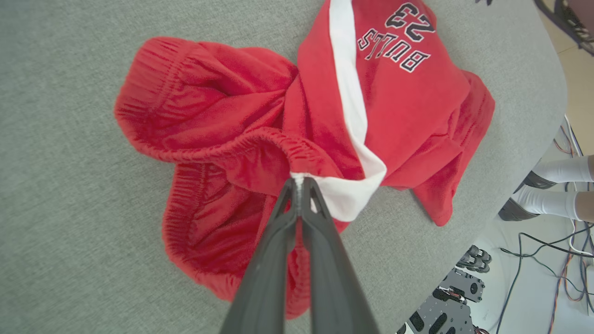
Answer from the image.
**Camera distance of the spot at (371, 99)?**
5.6 inches

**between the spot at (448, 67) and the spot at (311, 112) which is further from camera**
The spot at (448, 67)

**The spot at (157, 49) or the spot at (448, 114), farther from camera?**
The spot at (448, 114)

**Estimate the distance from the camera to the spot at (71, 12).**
4.9 inches

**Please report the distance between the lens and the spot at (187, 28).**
5.7 inches

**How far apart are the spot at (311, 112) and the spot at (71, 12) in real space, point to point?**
6.1 inches

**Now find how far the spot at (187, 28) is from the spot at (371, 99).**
5.0 inches

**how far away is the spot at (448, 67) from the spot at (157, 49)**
6.8 inches

